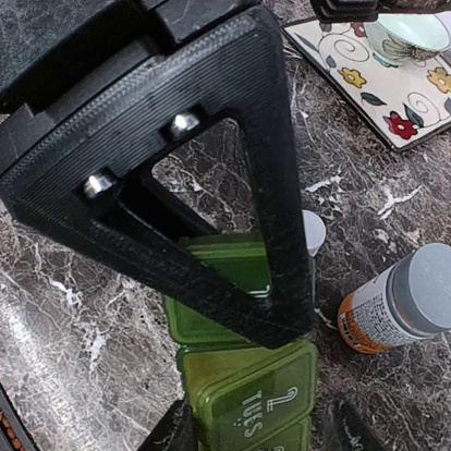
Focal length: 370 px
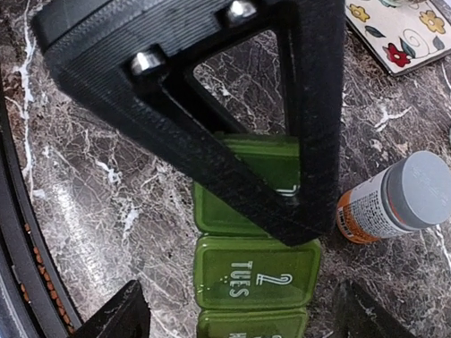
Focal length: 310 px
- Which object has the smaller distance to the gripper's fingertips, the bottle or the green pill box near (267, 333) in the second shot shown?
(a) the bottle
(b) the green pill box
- (b)
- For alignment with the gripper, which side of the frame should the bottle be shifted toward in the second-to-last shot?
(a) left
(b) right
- (a)
